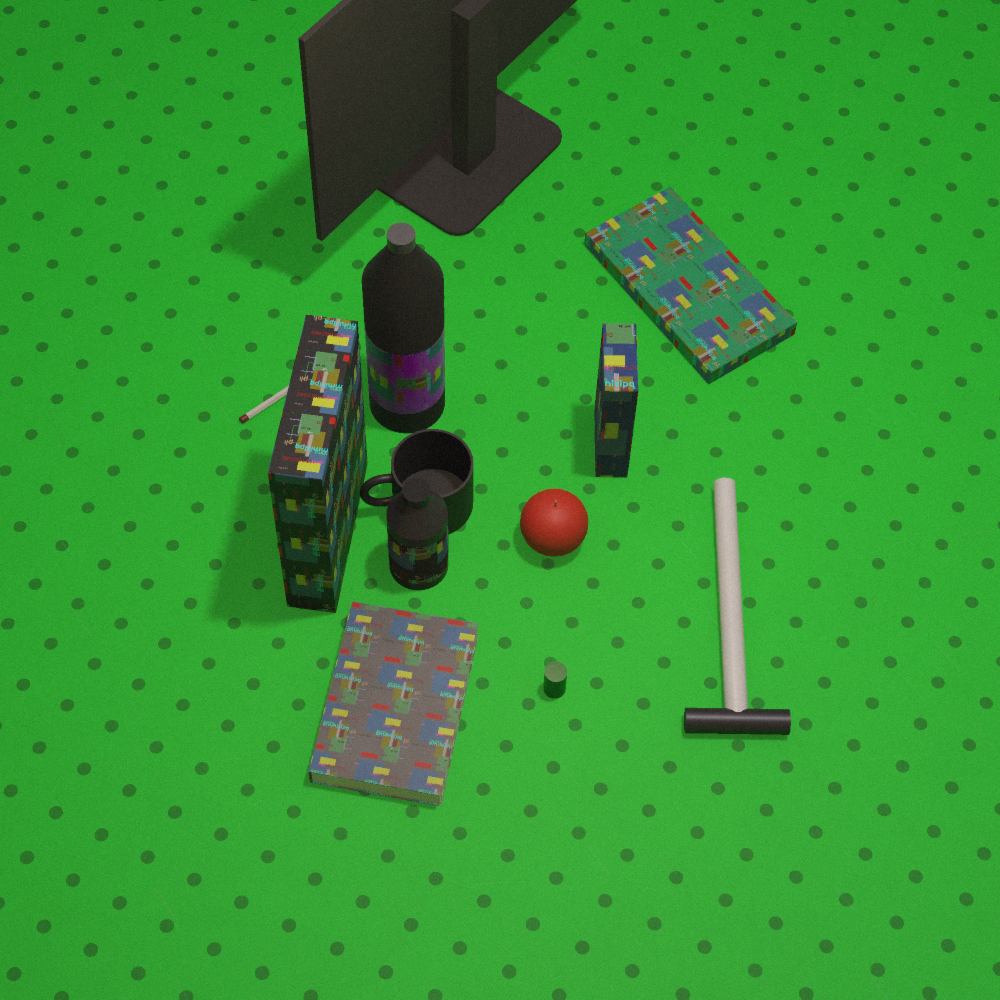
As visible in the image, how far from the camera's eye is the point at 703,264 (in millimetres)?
2545

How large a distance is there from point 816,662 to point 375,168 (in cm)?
76.5

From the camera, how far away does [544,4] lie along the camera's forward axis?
8.534 ft

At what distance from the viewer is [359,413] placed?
2293 mm

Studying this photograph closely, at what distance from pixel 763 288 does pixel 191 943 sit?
1017 millimetres

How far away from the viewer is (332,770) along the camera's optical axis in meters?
2.192

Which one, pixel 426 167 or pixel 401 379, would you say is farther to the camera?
pixel 426 167

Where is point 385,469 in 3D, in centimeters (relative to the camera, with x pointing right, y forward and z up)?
(-13.0, 241.7, 3.5)

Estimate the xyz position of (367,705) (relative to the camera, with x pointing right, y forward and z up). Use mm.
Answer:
(-139, 2232, -216)

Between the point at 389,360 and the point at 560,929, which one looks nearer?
the point at 560,929

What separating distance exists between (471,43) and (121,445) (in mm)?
611

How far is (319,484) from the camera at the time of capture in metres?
2.092

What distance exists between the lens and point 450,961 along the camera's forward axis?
6.947ft

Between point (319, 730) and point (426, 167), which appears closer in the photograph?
point (319, 730)

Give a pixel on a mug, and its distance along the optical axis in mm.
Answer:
[433,465], 2407 mm

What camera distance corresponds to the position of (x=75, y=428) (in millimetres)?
2439

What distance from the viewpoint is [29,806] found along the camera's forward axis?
7.206 feet

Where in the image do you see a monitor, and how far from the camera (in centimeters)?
(421, 107), 248.4 centimeters

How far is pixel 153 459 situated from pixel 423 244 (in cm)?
43.5
